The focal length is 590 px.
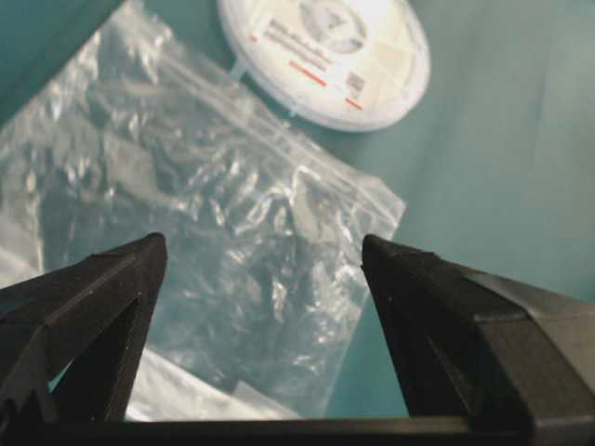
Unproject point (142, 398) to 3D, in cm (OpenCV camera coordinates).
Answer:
(-6.7, 8.3, 27.4)

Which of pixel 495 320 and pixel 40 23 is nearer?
pixel 495 320

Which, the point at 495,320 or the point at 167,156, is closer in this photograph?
the point at 495,320

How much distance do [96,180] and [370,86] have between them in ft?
0.676

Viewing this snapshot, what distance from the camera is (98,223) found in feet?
0.970

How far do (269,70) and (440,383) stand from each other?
29.6cm

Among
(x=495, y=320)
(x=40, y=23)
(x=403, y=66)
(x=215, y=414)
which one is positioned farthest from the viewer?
(x=403, y=66)

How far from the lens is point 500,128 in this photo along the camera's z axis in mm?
475

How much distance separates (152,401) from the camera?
27.6 centimetres

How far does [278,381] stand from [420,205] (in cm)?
16.4

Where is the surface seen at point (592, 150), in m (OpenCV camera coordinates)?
(0.272, -0.061, 0.523)

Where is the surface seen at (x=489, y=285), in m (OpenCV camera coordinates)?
(0.035, 0.011, 0.102)

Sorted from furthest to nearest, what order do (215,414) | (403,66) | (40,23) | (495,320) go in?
(403,66)
(40,23)
(215,414)
(495,320)

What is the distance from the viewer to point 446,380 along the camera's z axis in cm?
11.4

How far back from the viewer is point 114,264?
0.117m

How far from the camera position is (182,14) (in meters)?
0.371

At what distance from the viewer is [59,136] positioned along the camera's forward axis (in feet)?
0.996

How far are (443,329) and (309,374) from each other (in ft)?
0.752

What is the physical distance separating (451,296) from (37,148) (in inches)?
10.03

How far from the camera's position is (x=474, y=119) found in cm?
46.4

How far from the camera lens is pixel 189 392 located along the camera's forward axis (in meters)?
0.285

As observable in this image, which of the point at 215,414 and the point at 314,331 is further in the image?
the point at 314,331
